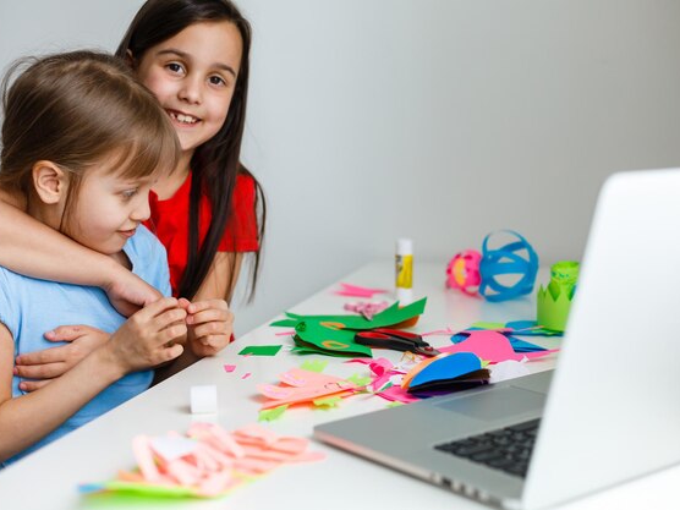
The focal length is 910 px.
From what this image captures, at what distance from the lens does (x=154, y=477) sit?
693mm

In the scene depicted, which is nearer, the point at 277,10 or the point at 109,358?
the point at 109,358

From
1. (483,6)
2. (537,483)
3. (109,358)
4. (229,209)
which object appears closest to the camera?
(537,483)

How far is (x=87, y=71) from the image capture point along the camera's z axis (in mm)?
1218

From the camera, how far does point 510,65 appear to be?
2.10 meters

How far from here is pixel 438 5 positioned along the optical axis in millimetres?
2137

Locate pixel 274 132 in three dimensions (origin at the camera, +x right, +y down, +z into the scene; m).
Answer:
(-0.17, -0.31, 2.31)

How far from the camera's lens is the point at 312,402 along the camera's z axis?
943mm

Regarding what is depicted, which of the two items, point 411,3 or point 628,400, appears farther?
point 411,3

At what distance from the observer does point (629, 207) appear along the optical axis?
0.59 metres

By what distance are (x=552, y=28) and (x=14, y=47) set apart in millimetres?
1385

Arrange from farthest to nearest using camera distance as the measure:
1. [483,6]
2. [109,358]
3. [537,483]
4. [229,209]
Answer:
[483,6] > [229,209] > [109,358] > [537,483]

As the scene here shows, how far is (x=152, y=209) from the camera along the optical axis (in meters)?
1.71

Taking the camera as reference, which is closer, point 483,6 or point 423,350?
point 423,350

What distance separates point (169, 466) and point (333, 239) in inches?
63.3

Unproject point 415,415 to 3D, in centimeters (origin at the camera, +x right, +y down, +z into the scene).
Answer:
(7, 15, 85)

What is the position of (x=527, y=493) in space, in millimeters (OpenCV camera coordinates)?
(127, 162, 614)

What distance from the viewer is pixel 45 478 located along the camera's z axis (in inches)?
28.1

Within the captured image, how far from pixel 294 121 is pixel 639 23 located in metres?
0.85

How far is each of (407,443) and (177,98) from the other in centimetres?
106

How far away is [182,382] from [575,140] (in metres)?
1.33

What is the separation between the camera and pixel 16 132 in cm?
120

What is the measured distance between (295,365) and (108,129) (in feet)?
1.27
